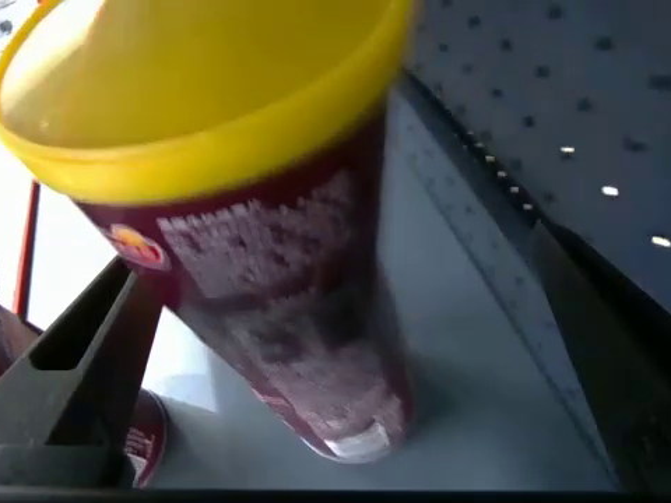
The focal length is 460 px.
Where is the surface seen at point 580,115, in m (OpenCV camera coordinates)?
(0.098, -0.055, 0.186)

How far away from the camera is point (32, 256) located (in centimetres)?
32.8

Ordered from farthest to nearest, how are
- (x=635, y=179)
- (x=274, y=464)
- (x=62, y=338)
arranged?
(x=274, y=464) > (x=635, y=179) > (x=62, y=338)

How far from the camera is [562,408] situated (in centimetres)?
22.1

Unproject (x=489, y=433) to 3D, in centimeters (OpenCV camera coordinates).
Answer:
(7.2, 8.6, 21.9)

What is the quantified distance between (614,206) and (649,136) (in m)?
0.032

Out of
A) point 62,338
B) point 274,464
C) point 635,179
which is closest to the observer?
point 62,338

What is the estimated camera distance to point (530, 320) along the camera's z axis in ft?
0.752

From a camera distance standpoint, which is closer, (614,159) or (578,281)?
(578,281)

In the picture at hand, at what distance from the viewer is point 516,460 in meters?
0.211

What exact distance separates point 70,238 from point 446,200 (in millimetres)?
271

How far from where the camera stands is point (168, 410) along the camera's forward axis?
25.3cm

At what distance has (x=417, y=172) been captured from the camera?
31.1 cm

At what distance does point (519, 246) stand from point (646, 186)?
0.203 ft

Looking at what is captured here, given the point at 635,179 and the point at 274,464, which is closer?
the point at 635,179

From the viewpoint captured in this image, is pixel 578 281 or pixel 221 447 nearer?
pixel 578 281

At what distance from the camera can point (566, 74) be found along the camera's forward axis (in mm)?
187

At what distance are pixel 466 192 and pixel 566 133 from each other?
0.211ft

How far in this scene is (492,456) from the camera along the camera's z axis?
8.41 inches

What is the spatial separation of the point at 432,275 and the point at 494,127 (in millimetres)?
88

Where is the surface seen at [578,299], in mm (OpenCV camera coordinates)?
(51, 10, 99)

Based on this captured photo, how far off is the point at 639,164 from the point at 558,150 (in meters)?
0.041

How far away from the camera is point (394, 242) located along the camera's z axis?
0.286 m
